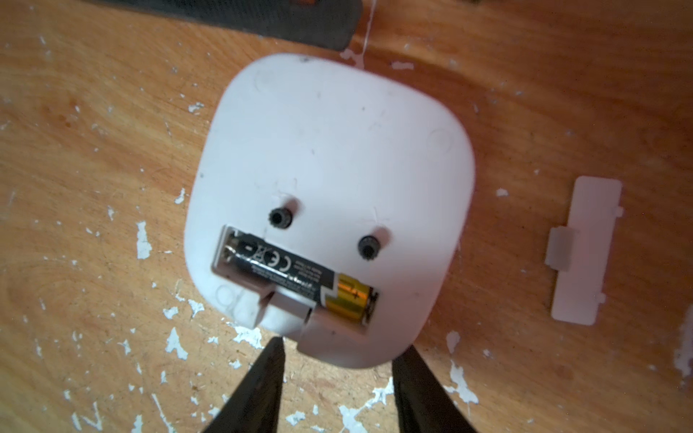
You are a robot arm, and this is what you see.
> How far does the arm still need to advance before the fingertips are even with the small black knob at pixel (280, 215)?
0.7 cm
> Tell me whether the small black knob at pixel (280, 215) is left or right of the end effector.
left
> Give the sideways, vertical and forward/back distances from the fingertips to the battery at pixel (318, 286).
0.7 cm left, 3.1 cm up and 0.1 cm back
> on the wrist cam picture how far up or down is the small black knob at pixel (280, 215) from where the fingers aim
5.2 cm up
